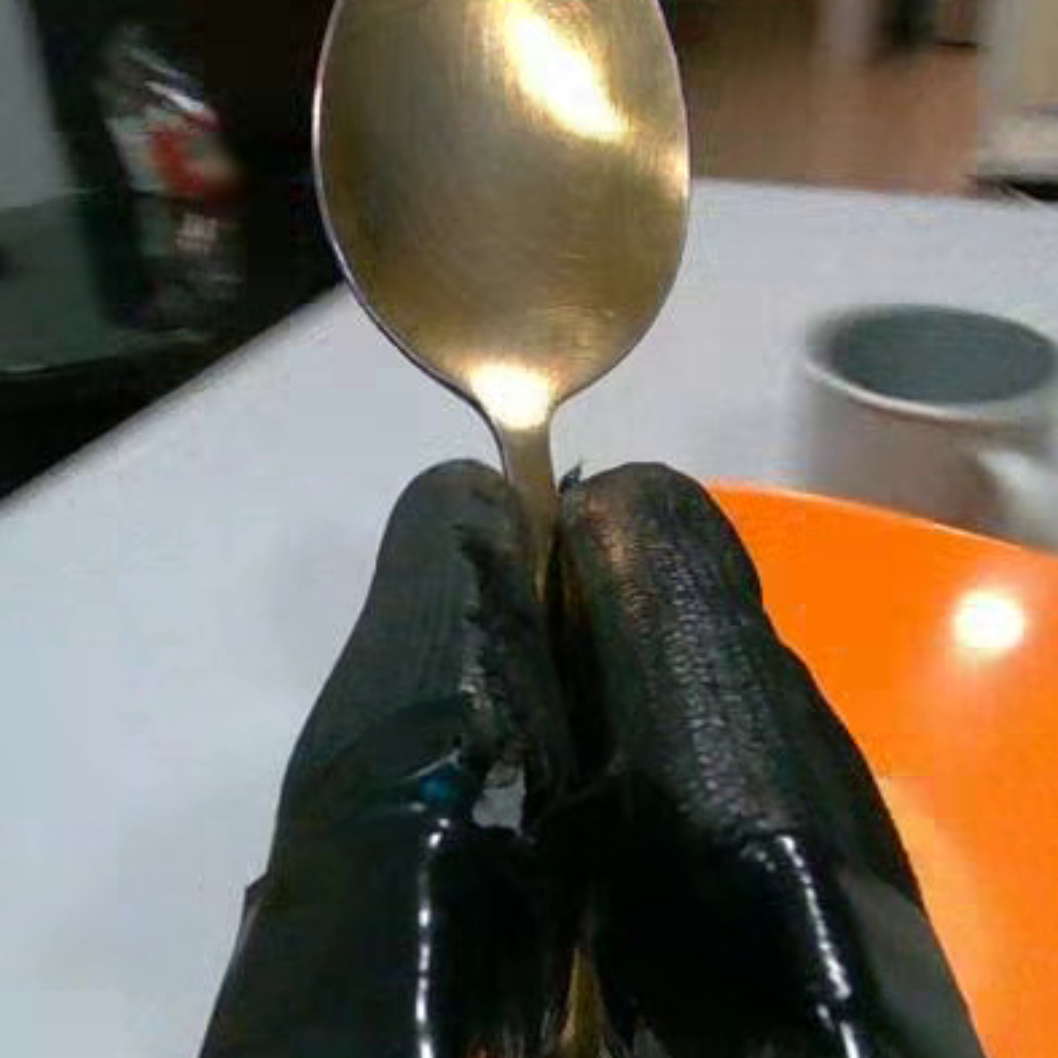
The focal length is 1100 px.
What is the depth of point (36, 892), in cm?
28.6
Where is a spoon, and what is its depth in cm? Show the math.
Pixel: (500, 130)
Edges: (326, 223), (688, 171)
Apparent span = sqrt((688 - 326)^2 + (223 - 171)^2) = 366 px
True span ≈ 4.0 cm
Distance = focal length * true span / apparent span = 1100 * 4.0 / 366 = 12.0 cm
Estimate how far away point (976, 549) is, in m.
0.27
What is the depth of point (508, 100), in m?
0.11
